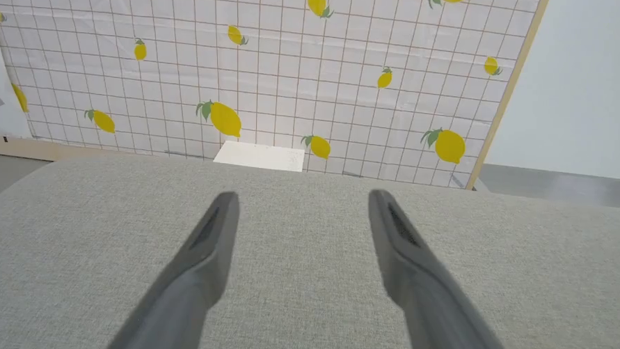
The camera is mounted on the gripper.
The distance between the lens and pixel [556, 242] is 34cm.
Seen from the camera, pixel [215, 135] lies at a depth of 93cm.
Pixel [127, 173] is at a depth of 38cm.
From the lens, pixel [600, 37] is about 95cm away.
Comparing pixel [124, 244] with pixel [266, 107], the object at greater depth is pixel [266, 107].
